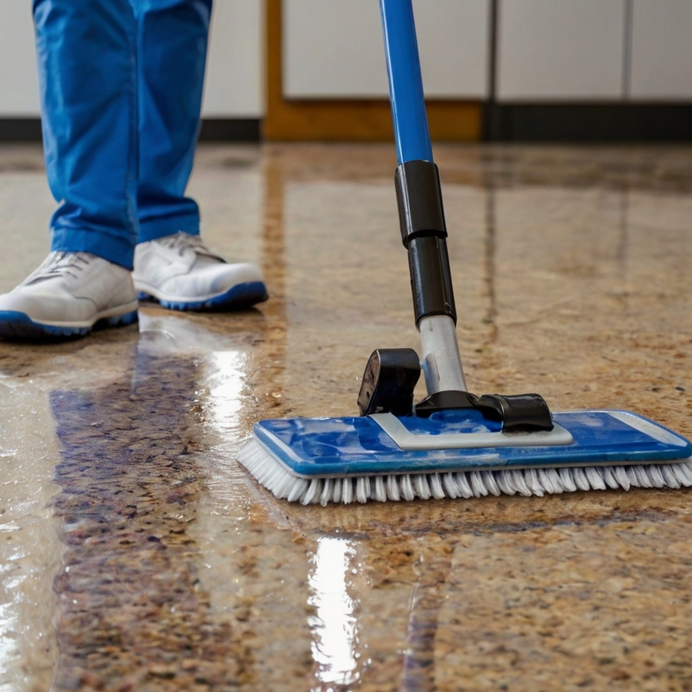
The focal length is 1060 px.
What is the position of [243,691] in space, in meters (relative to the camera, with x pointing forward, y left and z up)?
(0.47, 0.05, -0.15)

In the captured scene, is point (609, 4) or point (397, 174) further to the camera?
point (609, 4)

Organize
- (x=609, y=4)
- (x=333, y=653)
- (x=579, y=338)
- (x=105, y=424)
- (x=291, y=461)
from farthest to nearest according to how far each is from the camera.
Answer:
(x=609, y=4) → (x=579, y=338) → (x=105, y=424) → (x=291, y=461) → (x=333, y=653)

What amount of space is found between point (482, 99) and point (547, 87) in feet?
0.86

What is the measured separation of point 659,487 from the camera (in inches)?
28.0

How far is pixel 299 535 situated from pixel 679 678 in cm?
24

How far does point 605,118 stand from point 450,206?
216 cm

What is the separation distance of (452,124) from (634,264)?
9.10 ft

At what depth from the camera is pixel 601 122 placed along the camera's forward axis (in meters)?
4.26

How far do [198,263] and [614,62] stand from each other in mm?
3167

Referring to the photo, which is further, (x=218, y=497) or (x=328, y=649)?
(x=218, y=497)

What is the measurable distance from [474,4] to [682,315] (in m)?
3.13

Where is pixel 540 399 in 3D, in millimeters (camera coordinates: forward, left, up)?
(698, -128, -35)

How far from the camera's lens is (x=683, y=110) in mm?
4218

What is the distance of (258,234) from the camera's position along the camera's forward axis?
191 centimetres

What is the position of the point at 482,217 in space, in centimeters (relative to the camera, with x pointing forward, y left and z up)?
(216, -28, 26)

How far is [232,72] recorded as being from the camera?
13.5ft

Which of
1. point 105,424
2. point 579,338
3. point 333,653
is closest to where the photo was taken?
point 333,653

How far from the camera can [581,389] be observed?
0.96m

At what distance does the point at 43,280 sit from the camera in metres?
1.17

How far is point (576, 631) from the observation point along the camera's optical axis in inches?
20.6

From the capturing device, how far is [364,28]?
412 cm

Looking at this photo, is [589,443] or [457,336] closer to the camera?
[589,443]
